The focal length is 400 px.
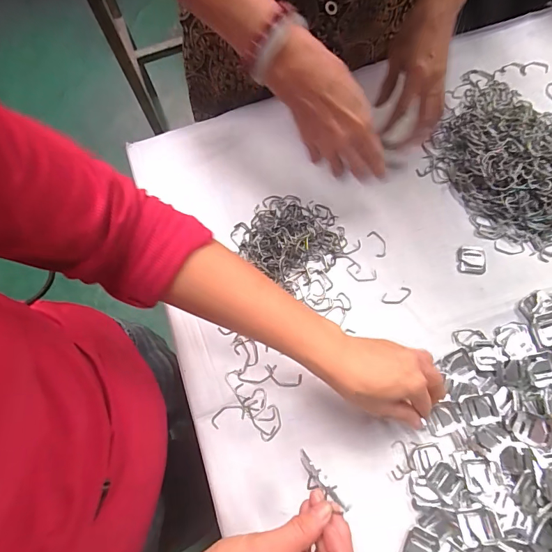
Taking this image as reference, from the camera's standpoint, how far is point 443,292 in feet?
1.546

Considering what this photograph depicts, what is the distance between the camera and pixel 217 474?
0.414 m

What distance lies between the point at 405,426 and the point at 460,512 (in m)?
0.089

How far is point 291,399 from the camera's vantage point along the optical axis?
1.439 ft

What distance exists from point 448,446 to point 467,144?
0.381 m

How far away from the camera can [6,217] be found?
20.1 centimetres

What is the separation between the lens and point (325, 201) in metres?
0.515

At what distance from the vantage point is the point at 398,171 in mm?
532

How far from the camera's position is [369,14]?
1.648 feet

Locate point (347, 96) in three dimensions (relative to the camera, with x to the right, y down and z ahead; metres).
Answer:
(0.064, -0.161, 0.354)

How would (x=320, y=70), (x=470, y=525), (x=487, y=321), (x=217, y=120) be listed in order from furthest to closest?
(x=217, y=120), (x=487, y=321), (x=470, y=525), (x=320, y=70)

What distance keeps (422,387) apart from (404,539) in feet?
0.559

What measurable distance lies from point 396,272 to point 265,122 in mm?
271

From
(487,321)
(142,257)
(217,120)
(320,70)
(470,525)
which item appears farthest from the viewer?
(217,120)

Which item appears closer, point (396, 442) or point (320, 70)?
point (320, 70)

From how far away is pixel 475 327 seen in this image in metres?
0.455

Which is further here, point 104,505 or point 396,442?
point 396,442

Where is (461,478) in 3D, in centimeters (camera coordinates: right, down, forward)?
(18.7, 20.4, 39.8)

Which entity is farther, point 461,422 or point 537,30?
point 537,30

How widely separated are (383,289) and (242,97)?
0.344 meters

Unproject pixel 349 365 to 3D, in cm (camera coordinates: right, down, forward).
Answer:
(6.1, 7.5, 33.0)

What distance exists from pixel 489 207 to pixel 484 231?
0.107 ft

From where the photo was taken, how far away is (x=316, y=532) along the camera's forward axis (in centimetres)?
27.1
